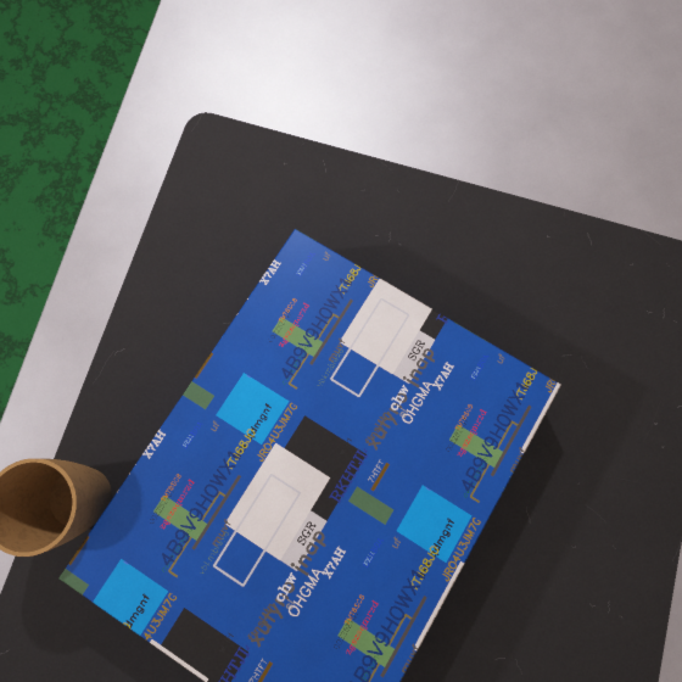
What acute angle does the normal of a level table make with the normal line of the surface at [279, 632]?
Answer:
0°
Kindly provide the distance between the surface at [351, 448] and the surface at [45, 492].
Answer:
20 cm
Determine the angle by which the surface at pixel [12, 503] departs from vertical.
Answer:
5°
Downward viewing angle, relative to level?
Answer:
79°
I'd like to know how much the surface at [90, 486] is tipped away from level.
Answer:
85°
